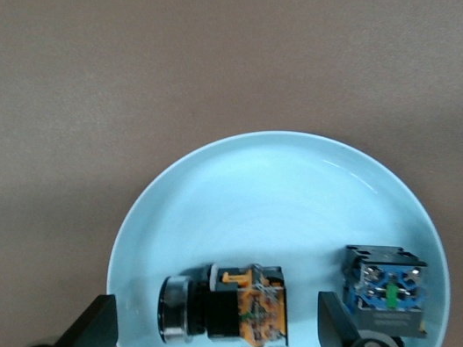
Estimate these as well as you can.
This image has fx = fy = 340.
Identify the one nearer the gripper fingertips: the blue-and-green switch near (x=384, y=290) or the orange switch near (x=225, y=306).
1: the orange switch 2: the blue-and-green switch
1
